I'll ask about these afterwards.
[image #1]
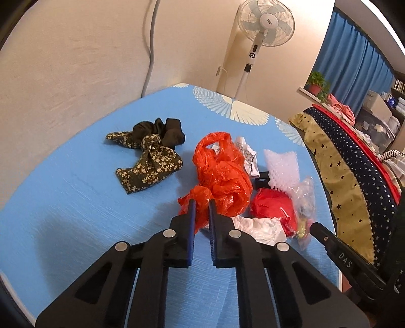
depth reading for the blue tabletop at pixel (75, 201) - 0.125 metres
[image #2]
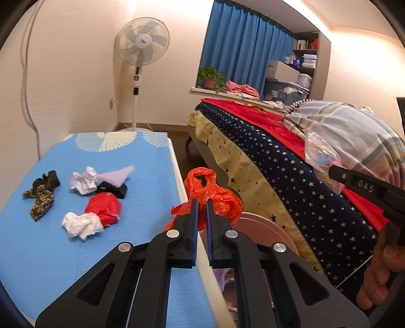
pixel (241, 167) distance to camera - 0.522 metres
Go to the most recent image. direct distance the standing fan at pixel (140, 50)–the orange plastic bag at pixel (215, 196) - 1.297 metres
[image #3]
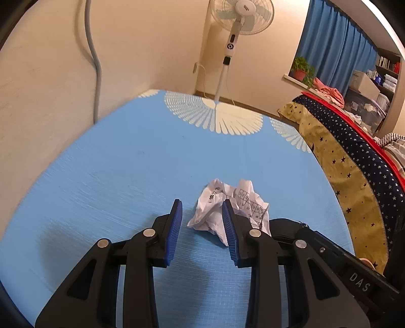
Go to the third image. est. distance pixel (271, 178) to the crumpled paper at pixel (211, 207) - 0.135 metres
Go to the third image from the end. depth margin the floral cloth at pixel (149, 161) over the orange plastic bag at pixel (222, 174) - 0.025 metres
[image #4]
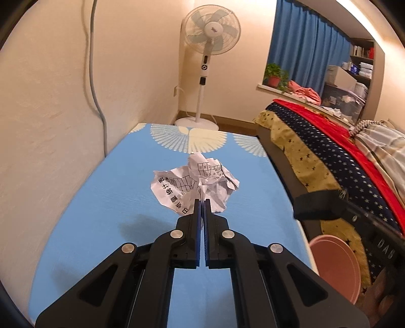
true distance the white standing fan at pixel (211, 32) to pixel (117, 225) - 1.185 metres
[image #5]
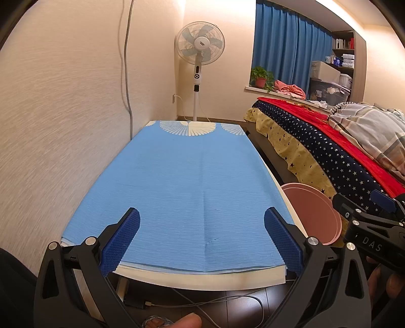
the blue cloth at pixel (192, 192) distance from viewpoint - 0.346 metres
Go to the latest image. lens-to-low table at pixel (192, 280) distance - 0.184 metres
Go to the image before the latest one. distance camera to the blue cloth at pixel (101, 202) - 0.243 metres
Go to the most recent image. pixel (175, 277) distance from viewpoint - 0.185 metres
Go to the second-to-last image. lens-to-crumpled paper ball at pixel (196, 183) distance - 0.148 metres
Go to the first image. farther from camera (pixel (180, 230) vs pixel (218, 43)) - pixel (218, 43)
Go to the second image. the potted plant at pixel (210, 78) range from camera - 1.643 metres
